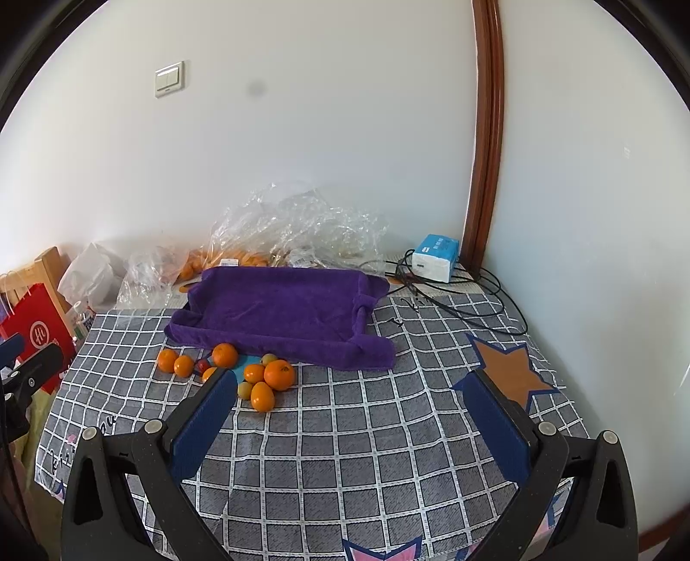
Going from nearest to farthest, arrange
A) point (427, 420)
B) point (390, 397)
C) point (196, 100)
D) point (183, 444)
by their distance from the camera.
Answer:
point (183, 444) → point (427, 420) → point (390, 397) → point (196, 100)

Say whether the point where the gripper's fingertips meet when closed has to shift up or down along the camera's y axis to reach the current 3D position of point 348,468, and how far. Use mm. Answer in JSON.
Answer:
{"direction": "down", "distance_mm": 155}

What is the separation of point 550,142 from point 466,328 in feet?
1.367

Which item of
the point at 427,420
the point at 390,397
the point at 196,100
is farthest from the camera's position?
the point at 196,100

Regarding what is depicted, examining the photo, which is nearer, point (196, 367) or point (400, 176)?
point (196, 367)

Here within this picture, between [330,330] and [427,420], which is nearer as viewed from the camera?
[427,420]

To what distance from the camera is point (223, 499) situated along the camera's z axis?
0.656 ft

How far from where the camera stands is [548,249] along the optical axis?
16.52 inches

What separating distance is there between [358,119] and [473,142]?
0.307m

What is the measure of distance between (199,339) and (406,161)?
0.588m

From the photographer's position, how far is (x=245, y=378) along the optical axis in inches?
13.17

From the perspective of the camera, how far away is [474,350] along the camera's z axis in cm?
39.2

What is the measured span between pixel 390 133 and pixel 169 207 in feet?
1.958

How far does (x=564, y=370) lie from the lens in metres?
0.373

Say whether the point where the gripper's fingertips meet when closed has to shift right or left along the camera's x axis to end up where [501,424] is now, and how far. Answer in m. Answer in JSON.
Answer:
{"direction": "right", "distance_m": 0.050}

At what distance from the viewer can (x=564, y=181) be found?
340 mm

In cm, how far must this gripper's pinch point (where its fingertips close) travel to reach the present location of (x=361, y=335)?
24.5

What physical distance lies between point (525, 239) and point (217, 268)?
685 mm

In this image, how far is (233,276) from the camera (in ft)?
1.744

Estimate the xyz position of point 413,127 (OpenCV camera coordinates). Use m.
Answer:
(0.153, -0.400, 0.536)

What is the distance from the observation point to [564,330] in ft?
1.250

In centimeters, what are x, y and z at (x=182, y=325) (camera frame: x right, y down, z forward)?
(-29.8, 5.6, 40.4)

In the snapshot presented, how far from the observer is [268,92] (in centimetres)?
45.6

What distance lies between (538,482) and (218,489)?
0.307 m

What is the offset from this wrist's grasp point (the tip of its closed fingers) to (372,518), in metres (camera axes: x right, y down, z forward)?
(0.022, 0.193, 0.071)

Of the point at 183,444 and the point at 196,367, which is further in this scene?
the point at 196,367

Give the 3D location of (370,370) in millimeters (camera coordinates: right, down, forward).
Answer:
(29, 109, 368)
